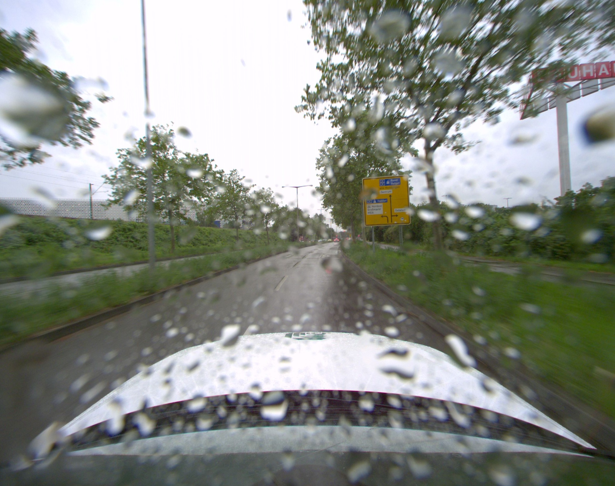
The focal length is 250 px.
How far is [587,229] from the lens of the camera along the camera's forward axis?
1139 centimetres

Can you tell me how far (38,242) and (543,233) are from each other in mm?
43207

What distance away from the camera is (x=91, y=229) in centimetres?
3457

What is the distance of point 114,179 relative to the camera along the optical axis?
21450mm

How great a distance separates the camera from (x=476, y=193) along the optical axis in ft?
47.6

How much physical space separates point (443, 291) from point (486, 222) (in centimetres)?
1552

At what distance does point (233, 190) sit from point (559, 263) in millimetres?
36828

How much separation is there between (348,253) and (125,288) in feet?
43.6

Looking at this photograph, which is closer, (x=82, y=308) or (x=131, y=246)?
(x=82, y=308)

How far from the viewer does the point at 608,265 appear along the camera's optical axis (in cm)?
924

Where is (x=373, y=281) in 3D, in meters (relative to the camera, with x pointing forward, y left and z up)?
(8.53, -2.19, -1.27)

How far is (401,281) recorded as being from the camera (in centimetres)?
667

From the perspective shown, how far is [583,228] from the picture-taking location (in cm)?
1150

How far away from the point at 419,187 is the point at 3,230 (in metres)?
40.2

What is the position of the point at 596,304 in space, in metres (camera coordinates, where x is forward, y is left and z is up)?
(4.12, -4.56, -0.95)

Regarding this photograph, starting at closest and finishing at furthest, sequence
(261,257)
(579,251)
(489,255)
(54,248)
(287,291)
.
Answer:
(287,291) → (579,251) → (489,255) → (261,257) → (54,248)

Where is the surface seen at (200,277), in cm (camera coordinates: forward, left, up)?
(908, 391, -123)

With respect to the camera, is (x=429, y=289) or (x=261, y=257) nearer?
(x=429, y=289)

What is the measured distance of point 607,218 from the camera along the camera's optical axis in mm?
9930

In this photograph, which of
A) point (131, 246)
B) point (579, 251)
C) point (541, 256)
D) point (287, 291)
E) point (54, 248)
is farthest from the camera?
point (131, 246)

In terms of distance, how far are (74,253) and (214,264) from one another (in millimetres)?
28334

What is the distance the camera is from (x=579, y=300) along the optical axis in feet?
14.5

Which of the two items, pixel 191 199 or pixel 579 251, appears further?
pixel 191 199
